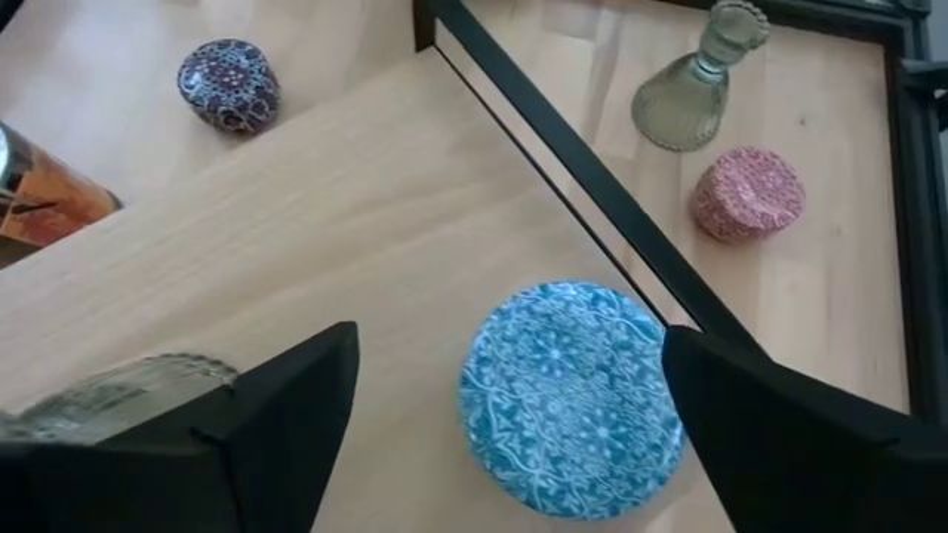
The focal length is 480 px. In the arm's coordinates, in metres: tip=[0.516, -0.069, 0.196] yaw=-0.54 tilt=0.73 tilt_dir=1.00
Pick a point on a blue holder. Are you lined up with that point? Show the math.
Blue holder: pixel (571, 399)
Going straight down, the gripper lands at: (508, 366)
Offset right in the picture ≈ 0.017 m
Offset up in the picture ≈ -0.009 m
Picture right, in the arm's axes = (cos(yaw), sin(yaw)) = (cos(-0.54), sin(-0.54)) = (0.858, -0.514)
Picture up, in the arm's axes = (-sin(yaw), cos(yaw)) = (0.514, 0.858)
Move = offset right · picture right + offset up · picture up = 0.017 · (0.858, -0.514) + (-0.009) · (0.514, 0.858) = (0.010, -0.016) m
Goal = tip + move = (0.516, -0.069) + (0.010, -0.016) = (0.526, -0.085) m
Distance to move = √(0.010² + (-0.016)²) = 0.019 m
Lined up (within 0.02 m)? 0.019 < 0.02, so yes
